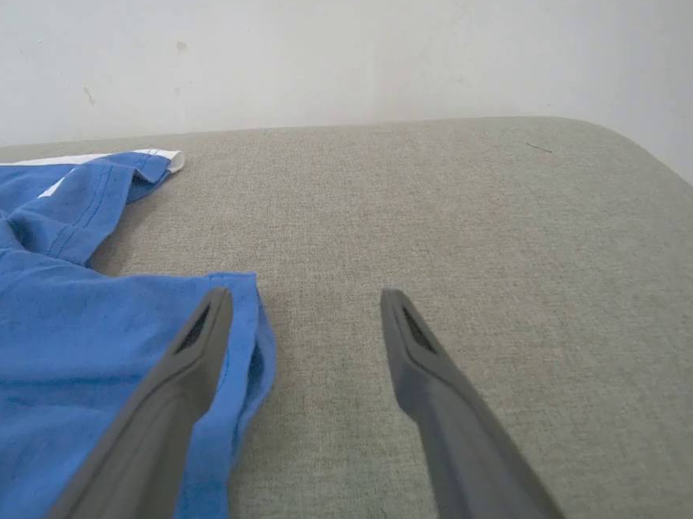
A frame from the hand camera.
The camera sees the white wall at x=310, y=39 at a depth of 41.0 centimetres.
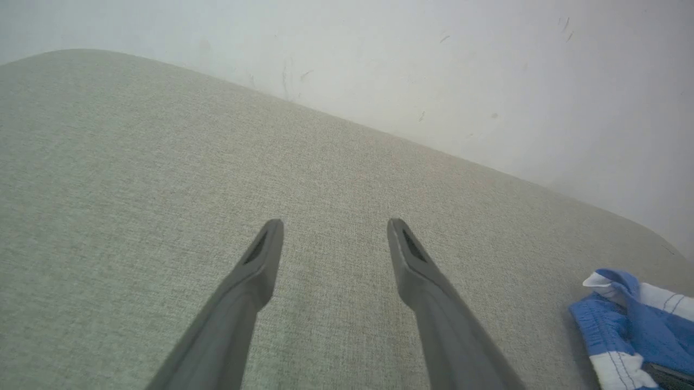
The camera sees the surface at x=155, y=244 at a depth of 15.7 centimetres.
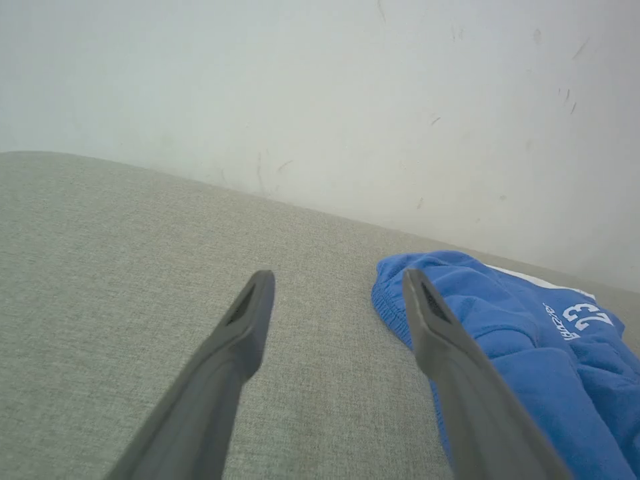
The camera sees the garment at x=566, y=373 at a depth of 15.1 centimetres.
